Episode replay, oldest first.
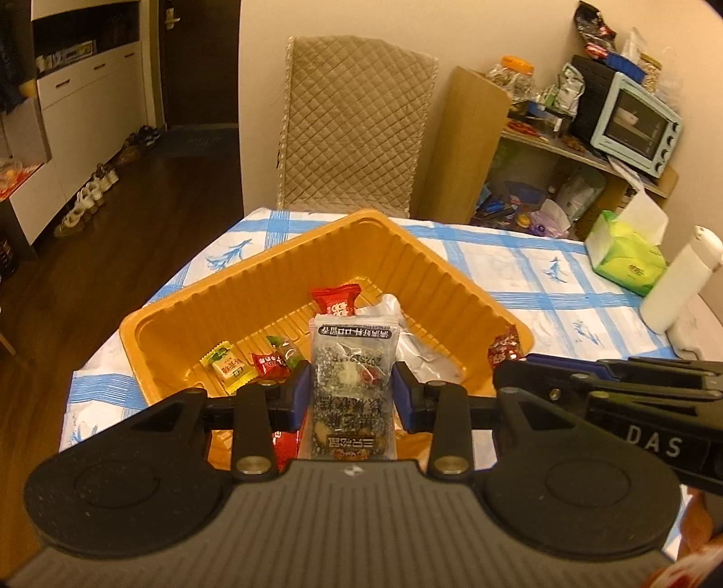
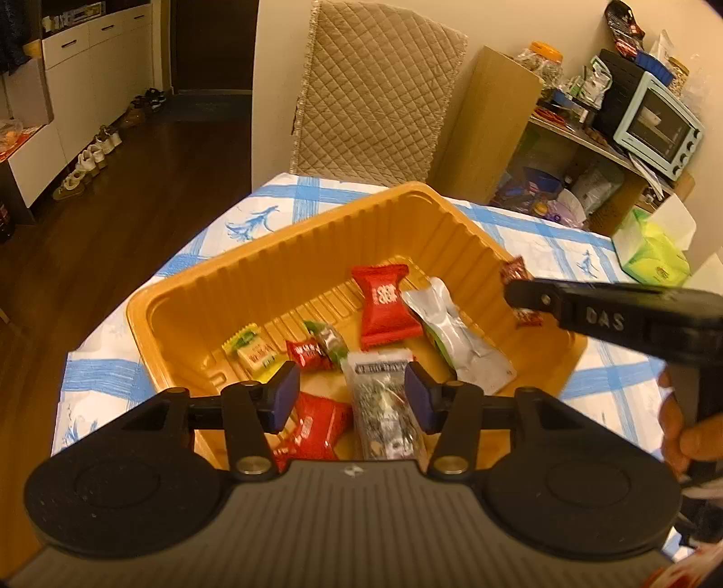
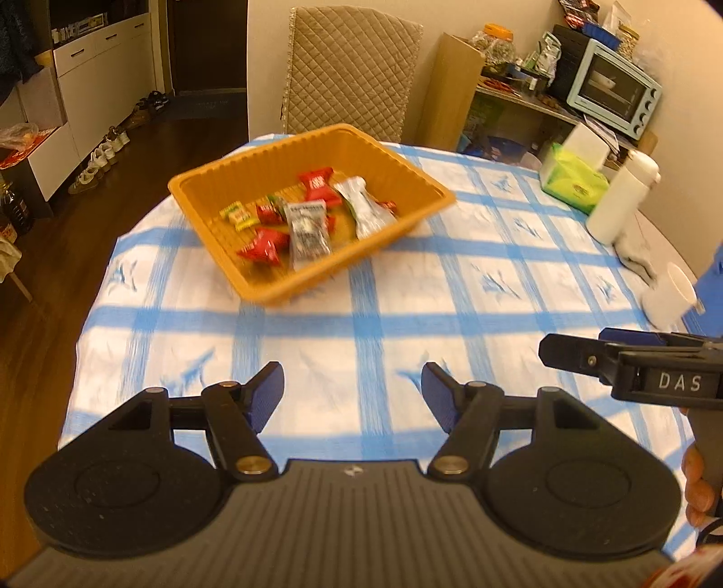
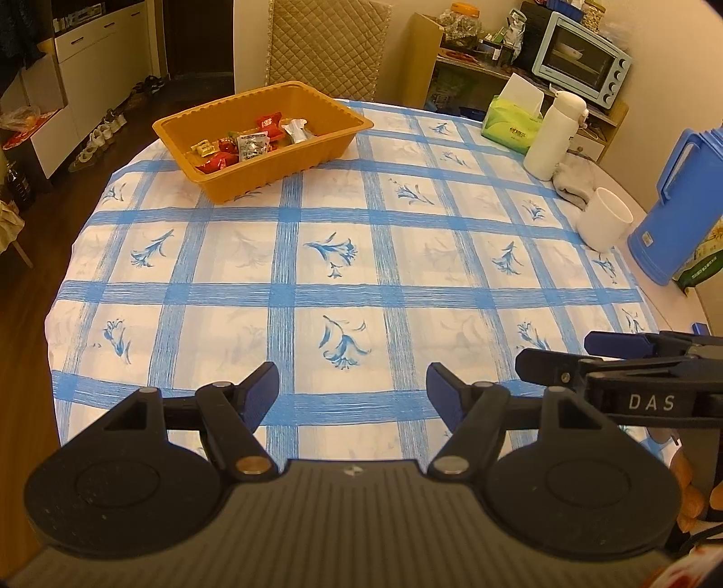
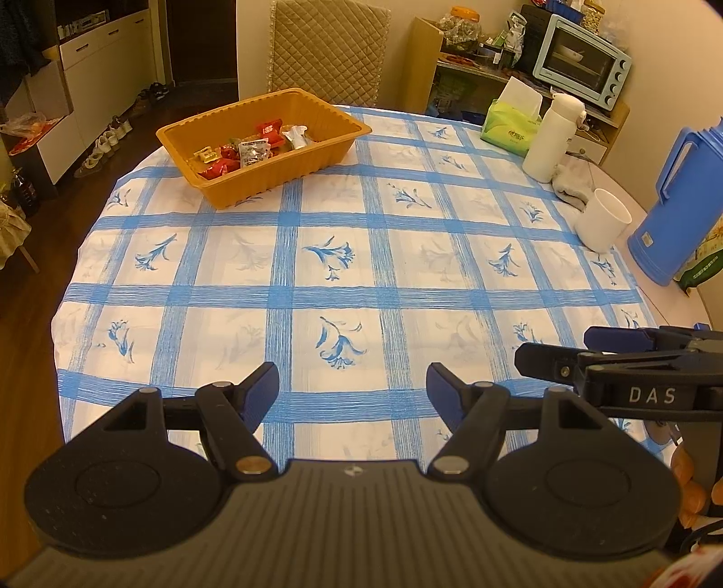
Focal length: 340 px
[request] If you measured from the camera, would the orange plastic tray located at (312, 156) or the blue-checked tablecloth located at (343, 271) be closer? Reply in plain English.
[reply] It's the blue-checked tablecloth.
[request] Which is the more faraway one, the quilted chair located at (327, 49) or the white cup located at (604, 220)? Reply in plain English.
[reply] That's the quilted chair.
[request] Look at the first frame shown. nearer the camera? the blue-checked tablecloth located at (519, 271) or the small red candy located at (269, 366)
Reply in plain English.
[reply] It looks like the small red candy is nearer.
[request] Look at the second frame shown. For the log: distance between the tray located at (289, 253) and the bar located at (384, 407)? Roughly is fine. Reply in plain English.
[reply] They're about 0.12 metres apart.
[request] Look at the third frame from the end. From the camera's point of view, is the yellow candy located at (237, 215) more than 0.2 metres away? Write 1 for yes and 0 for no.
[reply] 1
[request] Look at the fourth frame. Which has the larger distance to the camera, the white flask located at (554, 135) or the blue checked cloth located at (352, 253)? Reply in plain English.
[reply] That would be the white flask.
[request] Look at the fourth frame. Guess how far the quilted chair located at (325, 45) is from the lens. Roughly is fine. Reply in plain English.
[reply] Looks like 0.99 metres.
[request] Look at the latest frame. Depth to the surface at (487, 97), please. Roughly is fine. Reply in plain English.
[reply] 1.31 metres from the camera.
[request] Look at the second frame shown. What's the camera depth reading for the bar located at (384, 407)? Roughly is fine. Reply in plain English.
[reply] Somewhere near 0.20 metres.
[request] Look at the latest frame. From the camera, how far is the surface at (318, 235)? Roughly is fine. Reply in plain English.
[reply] I'd say 0.41 metres.
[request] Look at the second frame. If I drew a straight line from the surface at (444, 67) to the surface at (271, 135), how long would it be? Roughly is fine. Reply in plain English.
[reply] 0.69 metres or so.
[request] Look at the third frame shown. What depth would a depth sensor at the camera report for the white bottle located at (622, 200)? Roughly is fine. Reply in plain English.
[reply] Its depth is about 0.43 metres.
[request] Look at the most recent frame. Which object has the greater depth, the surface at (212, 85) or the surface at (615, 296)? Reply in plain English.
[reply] The surface at (212, 85) is the farther one.
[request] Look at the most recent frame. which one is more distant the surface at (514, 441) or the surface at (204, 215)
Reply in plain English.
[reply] The surface at (204, 215).
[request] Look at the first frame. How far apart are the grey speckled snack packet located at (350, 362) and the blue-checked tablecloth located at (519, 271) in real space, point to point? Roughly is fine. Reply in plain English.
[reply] That's roughly 0.36 metres.
